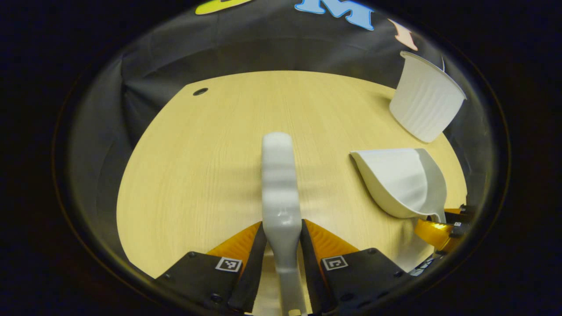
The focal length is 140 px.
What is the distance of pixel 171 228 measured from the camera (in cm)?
16.8

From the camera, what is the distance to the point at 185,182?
0.224 m
